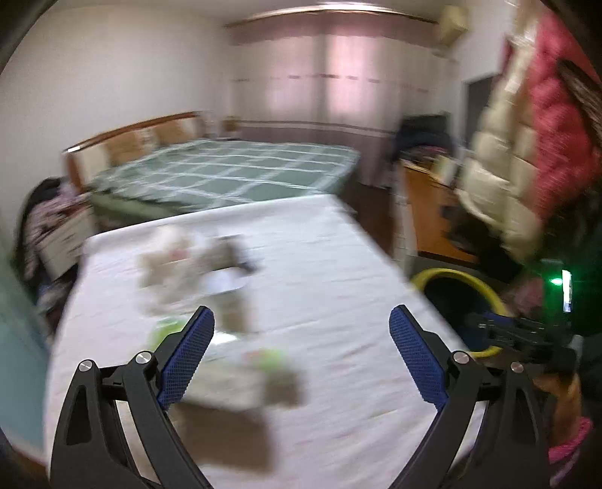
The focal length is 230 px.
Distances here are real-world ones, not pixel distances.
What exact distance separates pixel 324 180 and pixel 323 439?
4.172ft

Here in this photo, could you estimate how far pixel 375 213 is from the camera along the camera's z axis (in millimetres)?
2325

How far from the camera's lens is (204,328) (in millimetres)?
99

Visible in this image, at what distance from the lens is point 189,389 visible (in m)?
0.203

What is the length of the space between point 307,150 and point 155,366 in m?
2.189

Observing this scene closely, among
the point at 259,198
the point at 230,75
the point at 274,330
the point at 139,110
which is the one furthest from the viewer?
the point at 230,75

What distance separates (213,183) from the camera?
1.271 meters

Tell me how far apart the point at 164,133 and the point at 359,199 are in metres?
2.454

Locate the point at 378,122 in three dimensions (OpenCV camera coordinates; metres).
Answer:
(1.021, -1.600, 2.518)

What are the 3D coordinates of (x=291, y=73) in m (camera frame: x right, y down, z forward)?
(-0.095, -2.419, 2.530)

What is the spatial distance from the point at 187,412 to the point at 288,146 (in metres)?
2.344

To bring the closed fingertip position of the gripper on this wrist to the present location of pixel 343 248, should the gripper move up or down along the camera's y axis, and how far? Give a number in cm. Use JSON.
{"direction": "up", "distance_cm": 3.4}

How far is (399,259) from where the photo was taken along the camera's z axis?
1.004 metres

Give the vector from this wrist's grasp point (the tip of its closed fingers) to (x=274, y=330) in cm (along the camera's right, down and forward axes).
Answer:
(-3.1, 7.0, 15.2)

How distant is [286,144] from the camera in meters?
2.305

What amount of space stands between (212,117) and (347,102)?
2.005 meters

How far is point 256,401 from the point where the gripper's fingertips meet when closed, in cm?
15.3

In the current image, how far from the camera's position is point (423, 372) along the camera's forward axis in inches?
2.80

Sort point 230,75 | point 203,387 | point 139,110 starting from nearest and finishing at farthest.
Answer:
point 203,387 → point 139,110 → point 230,75

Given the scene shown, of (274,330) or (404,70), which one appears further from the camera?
(404,70)

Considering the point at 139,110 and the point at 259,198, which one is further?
the point at 139,110

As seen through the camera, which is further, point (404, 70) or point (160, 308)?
point (404, 70)

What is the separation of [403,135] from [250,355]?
272.3cm

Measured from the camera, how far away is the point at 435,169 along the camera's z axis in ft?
5.051

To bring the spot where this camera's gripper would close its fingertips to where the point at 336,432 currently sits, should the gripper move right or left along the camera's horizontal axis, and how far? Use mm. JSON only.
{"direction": "right", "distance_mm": 38}

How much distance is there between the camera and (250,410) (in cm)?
19.3

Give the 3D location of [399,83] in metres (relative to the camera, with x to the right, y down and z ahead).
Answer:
(1.264, -2.069, 2.153)
